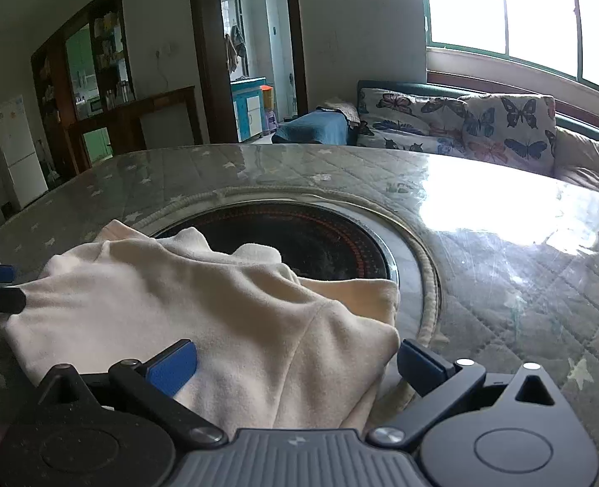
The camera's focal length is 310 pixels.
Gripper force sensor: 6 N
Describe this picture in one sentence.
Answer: A gripper is at a table with a crumpled cloth lying in front of a round black panel, with a sofa, a window and a doorway in the background.
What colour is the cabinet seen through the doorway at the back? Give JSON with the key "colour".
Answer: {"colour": "blue"}
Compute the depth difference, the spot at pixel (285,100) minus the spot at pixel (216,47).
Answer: ~83.0 in
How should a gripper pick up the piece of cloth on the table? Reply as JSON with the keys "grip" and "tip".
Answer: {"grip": "pinch a raised fold", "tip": "lift slowly so the fabric does not snag or drag"}
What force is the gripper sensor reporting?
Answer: The gripper sensor is reporting a force of 6 N.
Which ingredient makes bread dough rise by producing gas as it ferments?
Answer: Yeast
